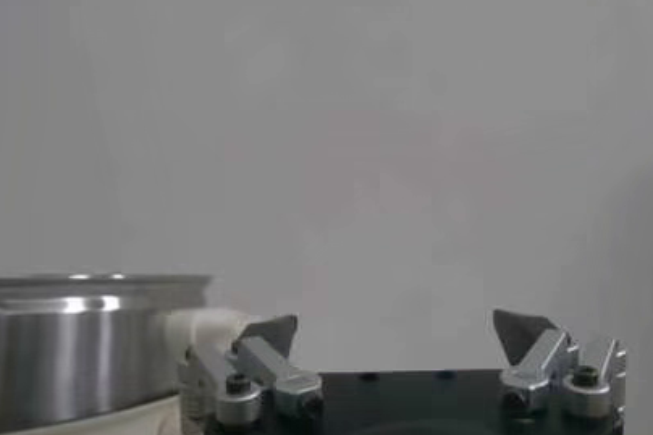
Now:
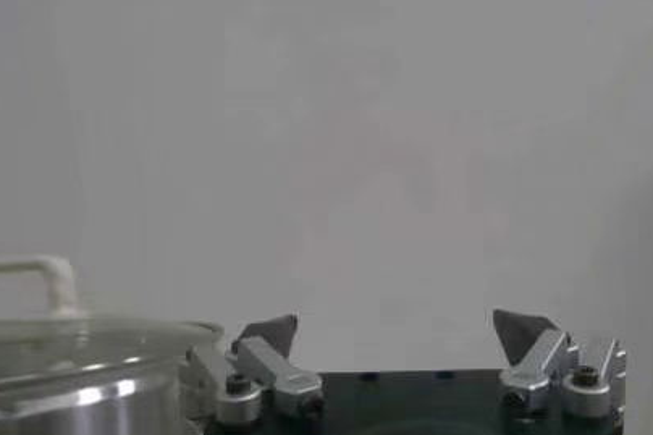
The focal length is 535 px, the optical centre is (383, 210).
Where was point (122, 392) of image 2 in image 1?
[107, 306]
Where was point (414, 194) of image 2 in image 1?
[411, 179]
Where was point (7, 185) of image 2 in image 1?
[15, 153]
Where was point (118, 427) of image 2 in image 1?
[101, 339]
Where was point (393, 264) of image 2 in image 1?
[387, 246]
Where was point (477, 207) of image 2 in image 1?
[472, 193]
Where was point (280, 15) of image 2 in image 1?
[288, 0]
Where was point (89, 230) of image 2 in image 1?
[92, 200]
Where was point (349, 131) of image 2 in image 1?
[350, 115]
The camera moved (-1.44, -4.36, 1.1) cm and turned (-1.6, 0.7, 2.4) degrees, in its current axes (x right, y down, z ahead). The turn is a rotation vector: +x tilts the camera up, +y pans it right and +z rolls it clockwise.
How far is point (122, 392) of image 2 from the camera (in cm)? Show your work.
Same point in image 1: (107, 306)
Lens distortion: small
Without the rotation = (107, 306) rotated by (1.6, -0.7, -2.4) degrees = (104, 303)
Disparity in y = 303 - 392 = -89 px
Pixels from centre = 303 - 210 = 93 px
Depth = (focal length * move down - pixels from centre * move ahead) / disparity = (535 * (-4.36) - 93 * 1.1) / (-89) = (-2332.6 - 102.3) / (-89) = -2434.9 / (-89) = 27.4 cm
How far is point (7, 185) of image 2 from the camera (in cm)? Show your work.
Same point in image 1: (15, 153)
Lens distortion: small
Without the rotation = (15, 153) rotated by (1.6, -0.7, -2.4) degrees = (2, 153)
Disparity in y = 153 - 185 = -32 px
Pixels from centre = 153 - 210 = -57 px
Depth = (focal length * move down - pixels from centre * move ahead) / disparity = (535 * (-4.36) - (-57) * 1.1) / (-32) = (-2332.6 - (-62.7)) / (-32) = -2269.9 / (-32) = 70.9 cm
